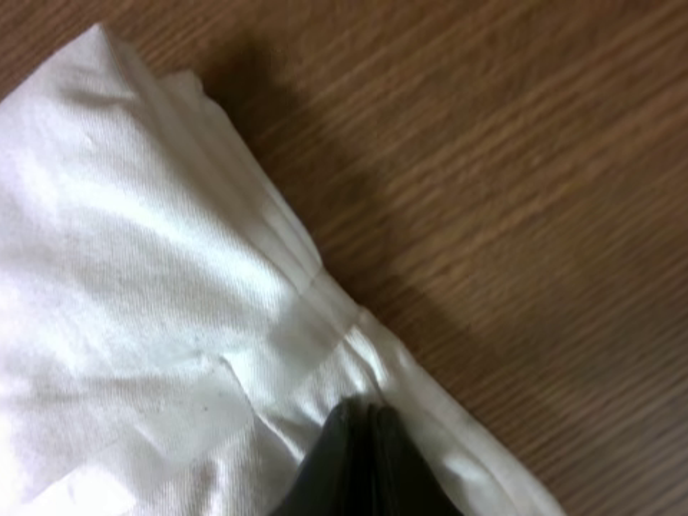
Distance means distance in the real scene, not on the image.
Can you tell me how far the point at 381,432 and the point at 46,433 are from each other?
0.066 metres

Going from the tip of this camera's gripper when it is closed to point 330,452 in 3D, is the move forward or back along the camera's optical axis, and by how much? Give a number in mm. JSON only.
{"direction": "back", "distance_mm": 24}

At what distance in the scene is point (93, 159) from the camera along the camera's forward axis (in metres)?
0.094

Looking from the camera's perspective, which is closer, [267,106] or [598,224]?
[598,224]

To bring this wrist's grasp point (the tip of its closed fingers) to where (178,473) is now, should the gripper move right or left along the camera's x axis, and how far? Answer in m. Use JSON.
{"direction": "left", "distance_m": 0.037}

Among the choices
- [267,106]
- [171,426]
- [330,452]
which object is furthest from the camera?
[267,106]

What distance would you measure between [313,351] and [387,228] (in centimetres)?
3.5

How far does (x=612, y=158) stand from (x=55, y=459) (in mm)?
133

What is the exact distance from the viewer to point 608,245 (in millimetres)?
101

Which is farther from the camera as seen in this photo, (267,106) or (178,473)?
(267,106)

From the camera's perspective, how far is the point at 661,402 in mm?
96

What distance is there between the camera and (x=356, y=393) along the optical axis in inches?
3.83

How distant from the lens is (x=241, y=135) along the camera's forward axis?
4.87 inches

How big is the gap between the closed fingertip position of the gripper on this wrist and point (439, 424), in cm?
1.8

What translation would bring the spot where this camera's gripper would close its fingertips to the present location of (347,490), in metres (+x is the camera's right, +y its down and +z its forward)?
(-0.005, -0.002, -0.030)

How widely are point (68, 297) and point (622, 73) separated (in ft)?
0.424

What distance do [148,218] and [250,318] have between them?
2.8cm

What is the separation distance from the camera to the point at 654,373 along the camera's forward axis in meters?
0.097

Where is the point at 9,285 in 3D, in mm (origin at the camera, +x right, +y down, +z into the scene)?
(-66, 6, 96)

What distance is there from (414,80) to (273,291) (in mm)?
63

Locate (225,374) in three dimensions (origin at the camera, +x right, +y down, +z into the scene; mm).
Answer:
(-23, 23, 95)

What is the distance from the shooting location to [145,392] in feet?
0.306

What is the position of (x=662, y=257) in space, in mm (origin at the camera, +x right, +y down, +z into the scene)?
(71, 0, 98)

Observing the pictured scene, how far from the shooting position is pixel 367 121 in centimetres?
11.6

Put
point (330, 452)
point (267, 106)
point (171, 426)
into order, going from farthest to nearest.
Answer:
1. point (267, 106)
2. point (171, 426)
3. point (330, 452)

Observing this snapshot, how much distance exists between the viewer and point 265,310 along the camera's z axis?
0.095 m

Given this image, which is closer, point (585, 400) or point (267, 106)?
point (585, 400)
